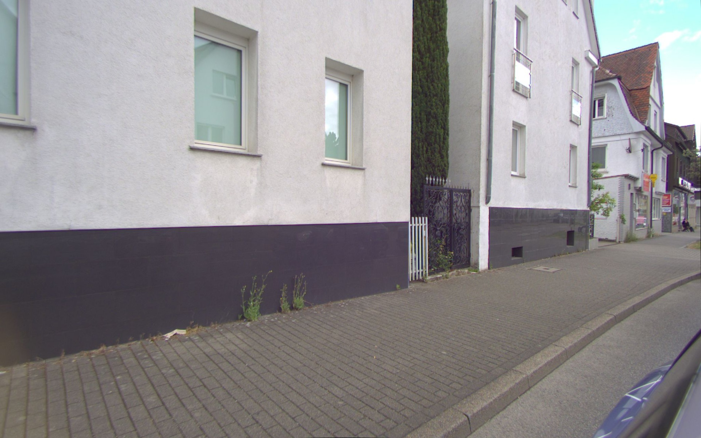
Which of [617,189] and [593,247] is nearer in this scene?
[593,247]

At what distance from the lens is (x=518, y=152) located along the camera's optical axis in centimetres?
1015

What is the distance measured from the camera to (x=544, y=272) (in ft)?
27.7

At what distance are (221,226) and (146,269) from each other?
871mm

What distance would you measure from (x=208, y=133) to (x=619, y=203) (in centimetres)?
2165

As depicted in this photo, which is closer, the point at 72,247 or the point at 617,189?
the point at 72,247

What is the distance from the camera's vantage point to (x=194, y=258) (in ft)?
13.1

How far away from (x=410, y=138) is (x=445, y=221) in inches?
75.0

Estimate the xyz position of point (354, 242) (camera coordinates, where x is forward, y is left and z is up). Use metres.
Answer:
(5.59, -0.14, -0.41)

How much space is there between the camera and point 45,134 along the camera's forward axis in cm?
316

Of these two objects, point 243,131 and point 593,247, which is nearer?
point 243,131

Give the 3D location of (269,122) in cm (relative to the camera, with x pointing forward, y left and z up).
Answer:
(461, 97, 113)

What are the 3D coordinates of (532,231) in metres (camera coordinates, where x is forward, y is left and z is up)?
(10.29, -5.29, -0.45)

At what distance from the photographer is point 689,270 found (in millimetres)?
9360

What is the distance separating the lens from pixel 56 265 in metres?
3.20

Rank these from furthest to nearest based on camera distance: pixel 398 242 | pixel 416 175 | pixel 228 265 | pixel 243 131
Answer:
pixel 416 175 → pixel 398 242 → pixel 243 131 → pixel 228 265

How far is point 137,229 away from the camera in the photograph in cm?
362

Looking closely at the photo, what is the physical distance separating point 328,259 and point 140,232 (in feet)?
8.09

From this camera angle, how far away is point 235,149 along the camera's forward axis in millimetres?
4587

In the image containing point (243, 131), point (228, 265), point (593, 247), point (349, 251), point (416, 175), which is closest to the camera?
point (228, 265)

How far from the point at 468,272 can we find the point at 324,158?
441 centimetres

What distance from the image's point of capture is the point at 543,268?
913 cm

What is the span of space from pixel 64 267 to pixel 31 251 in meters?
0.27
